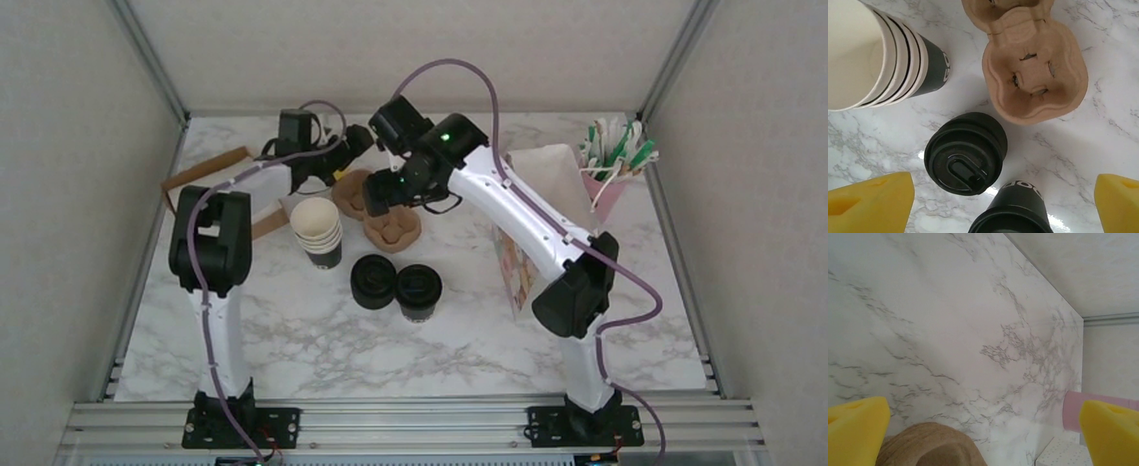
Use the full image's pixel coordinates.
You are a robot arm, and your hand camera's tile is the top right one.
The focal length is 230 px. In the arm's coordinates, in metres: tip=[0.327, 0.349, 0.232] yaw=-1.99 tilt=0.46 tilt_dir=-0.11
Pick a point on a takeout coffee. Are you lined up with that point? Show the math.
Takeout coffee: at (1012, 216)
Spot straight below the gripper: (1029, 123)
Gap right in the picture ≈ -0.010 m
Gap up in the picture ≈ -0.073 m
Picture right, in the arm's axes = (cos(yaw), sin(yaw)) = (cos(-1.99), sin(-1.99)) = (-0.407, -0.913)
Picture up, in the arm's axes = (-sin(yaw), cos(yaw)) = (0.913, -0.407)
Move = gap right × picture right + gap up × picture up = -0.010 × (-0.407, -0.913) + (-0.073) × (0.913, -0.407) = (-0.063, 0.039) m
Goal = tip + move = (0.327, 0.349) + (-0.063, 0.039) = (0.264, 0.388) m
Distance to move = √((-0.063)² + 0.039²) = 0.074 m
Lined up (within 0.02 m)? 0.074 ≥ 0.02, so no
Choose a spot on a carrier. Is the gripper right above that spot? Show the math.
Carrier: at (1020, 43)
Spot straight below the gripper: (1029, 123)
Gap right in the picture ≈ -0.006 m
Gap up in the picture ≈ 0.098 m
Picture right, in the arm's axes = (cos(yaw), sin(yaw)) = (cos(-1.99), sin(-1.99)) = (-0.407, -0.913)
Picture up, in the arm's axes = (-sin(yaw), cos(yaw)) = (0.913, -0.407)
Move = gap right × picture right + gap up × picture up = -0.006 × (-0.407, -0.913) + 0.098 × (0.913, -0.407) = (0.092, -0.034) m
Goal = tip + move = (0.327, 0.349) + (0.092, -0.034) = (0.419, 0.315) m
Distance to move = √(0.092² + (-0.034)²) = 0.098 m
Lined up (within 0.02 m)? 0.098 ≥ 0.02, so no
